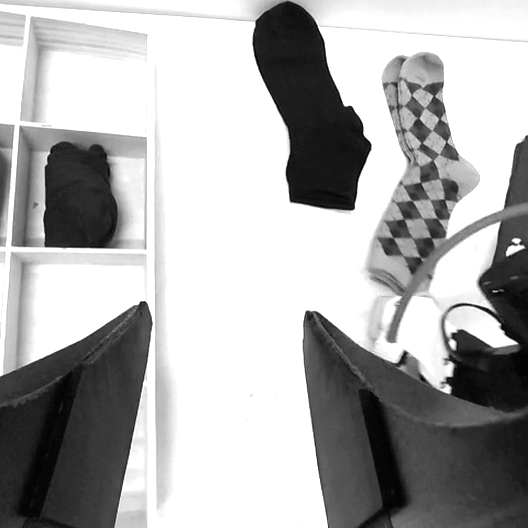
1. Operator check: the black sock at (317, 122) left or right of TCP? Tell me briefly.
Going by the photo, right.
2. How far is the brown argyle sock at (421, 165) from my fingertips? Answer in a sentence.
Distance is 44.3cm.
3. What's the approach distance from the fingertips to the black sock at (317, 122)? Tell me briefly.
Around 34.7cm forward.
